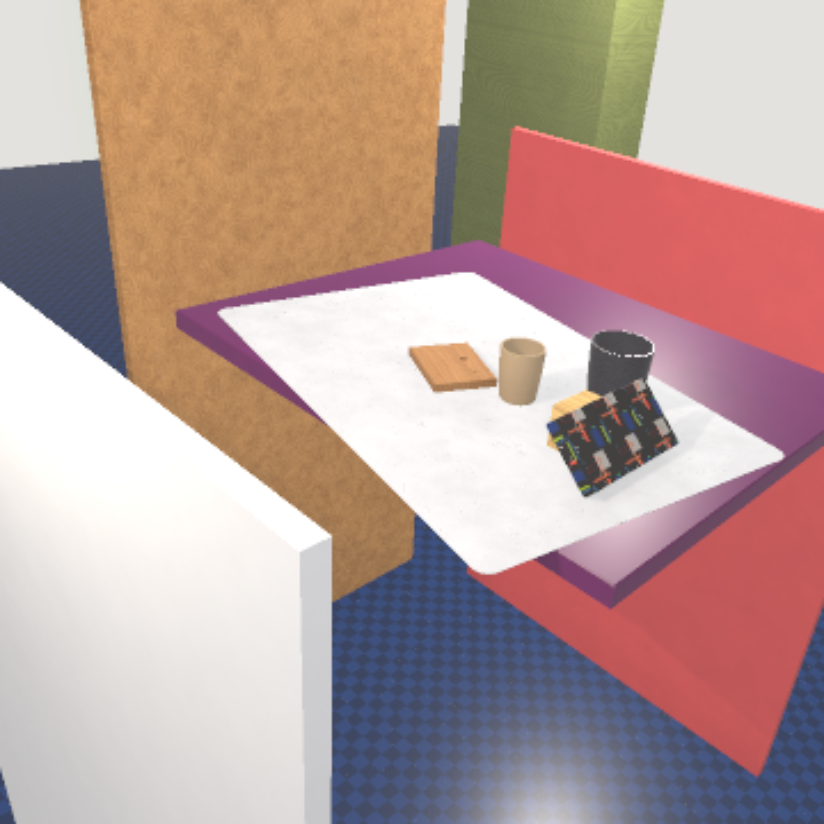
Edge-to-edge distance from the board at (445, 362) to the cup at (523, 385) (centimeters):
1.1
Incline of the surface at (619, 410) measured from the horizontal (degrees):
44
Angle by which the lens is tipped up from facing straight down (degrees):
61
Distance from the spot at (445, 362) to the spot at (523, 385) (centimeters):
12.9
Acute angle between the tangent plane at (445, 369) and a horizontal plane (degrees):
0
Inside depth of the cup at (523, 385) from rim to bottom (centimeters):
6.7
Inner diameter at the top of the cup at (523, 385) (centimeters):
5.0
